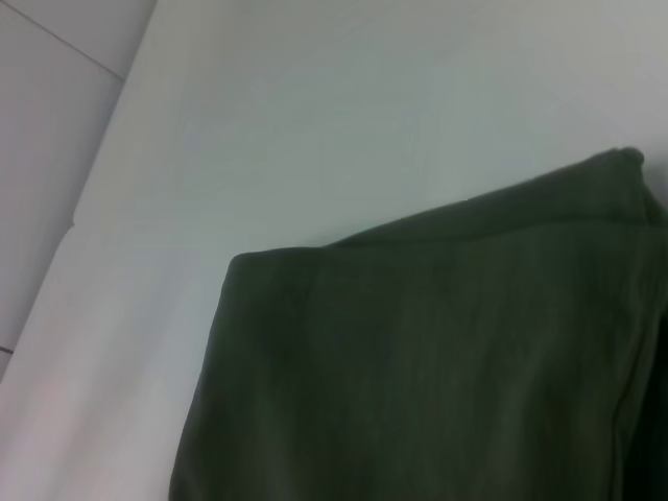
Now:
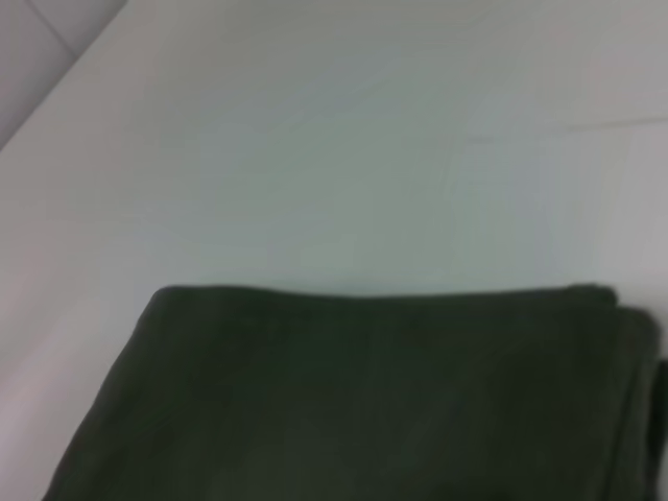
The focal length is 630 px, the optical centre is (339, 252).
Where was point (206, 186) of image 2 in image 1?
[258, 149]
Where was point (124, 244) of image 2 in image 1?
[204, 224]
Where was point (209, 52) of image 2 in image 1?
[231, 25]
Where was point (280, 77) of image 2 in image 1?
[297, 25]
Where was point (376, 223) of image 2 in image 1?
[413, 132]
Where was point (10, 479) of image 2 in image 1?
[166, 445]
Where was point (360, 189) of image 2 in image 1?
[392, 104]
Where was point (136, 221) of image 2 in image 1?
[209, 201]
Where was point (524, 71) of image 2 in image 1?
out of view
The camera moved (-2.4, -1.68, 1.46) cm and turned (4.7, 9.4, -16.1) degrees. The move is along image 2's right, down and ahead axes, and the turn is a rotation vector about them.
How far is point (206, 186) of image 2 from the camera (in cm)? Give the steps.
Same point in image 1: (258, 149)
Lens distortion: small
With the camera's turn undone = (258, 149) rotated by (-4.7, -9.4, 16.1) degrees = (178, 165)
Disparity in x = 178 - 206 = -28 px
Pixels from centre = 178 - 339 = -161 px
Depth = (focal length * move right - pixels from centre * move ahead) / disparity = (630 * (-2.4) - (-161) * 1.46) / (-28) = (-1512 - (-235.06)) / (-28) = -1276.94 / (-28) = 45.6 cm
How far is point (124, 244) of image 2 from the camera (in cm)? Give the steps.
Same point in image 1: (204, 224)
Lens distortion: small
With the camera's turn undone = (204, 224) rotated by (-4.7, -9.4, 16.1) degrees = (99, 222)
Disparity in x = 99 - 124 = -25 px
Pixels from centre = 99 - 339 = -240 px
Depth = (focal length * move right - pixels from centre * move ahead) / disparity = (630 * (-2.4) - (-240) * 1.46) / (-25) = (-1512 - (-350.4)) / (-25) = -1161.6 / (-25) = 46.5 cm
